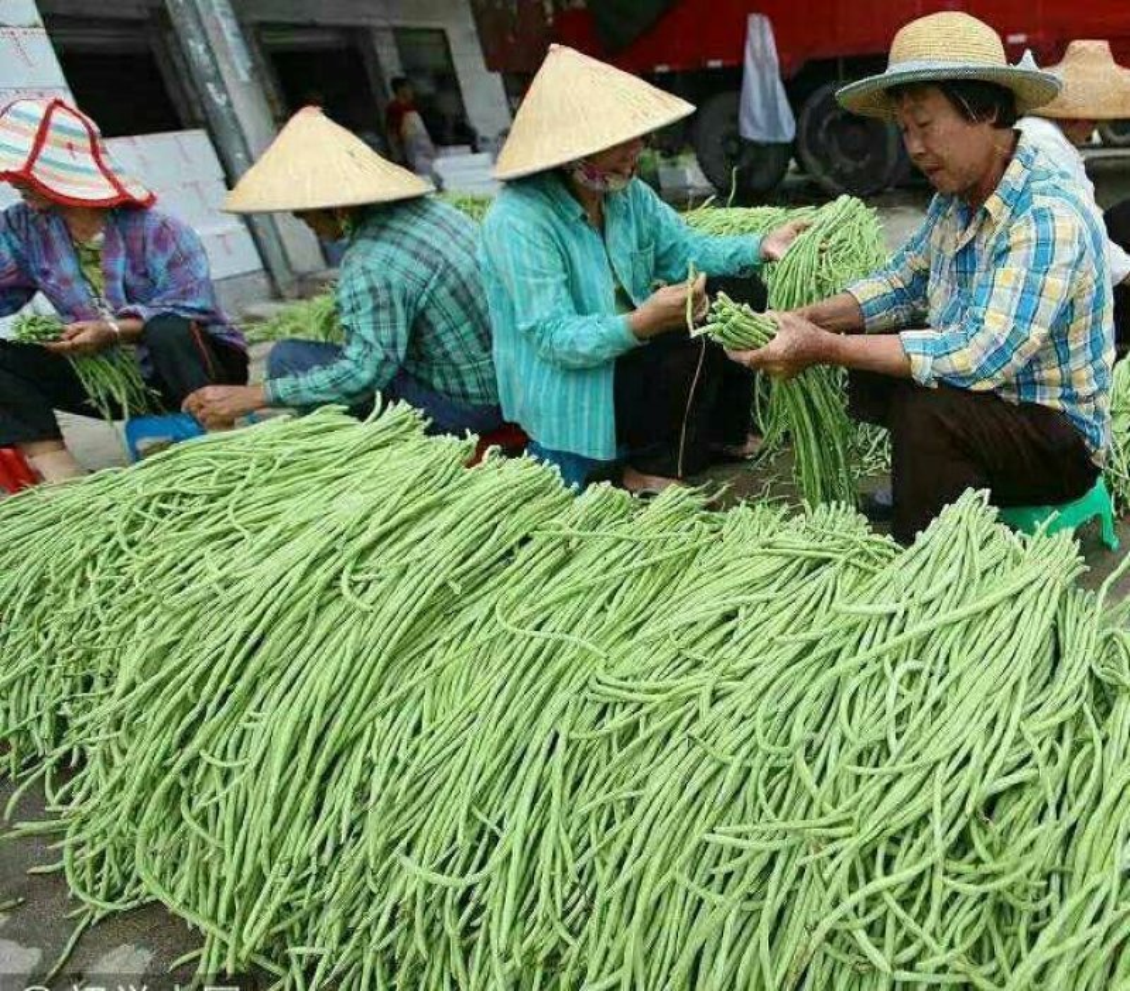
**Question:** Say the depth of the squatting worker seen at (971,292). Answer in metres. Just the number.
**Answer:** 1.65

**Question:** Estimate the camera's range to the dark trousers seen at (968,449). Answer in metres. Just the number.
**Answer:** 1.63

**Question:** Could you figure out which of the wide-brim straw hat seen at (947,62) and the woman in teal shirt seen at (601,284) is farther away?
**Answer:** woman in teal shirt

**Question:** Find the distance between the surface at (383,645) and the camera. Answer in metres. Just the number.
**Answer:** 1.33

**Question:** What distance is the surface at (502,647) from the camera at (metres)? Just the number.
**Answer:** 1.32

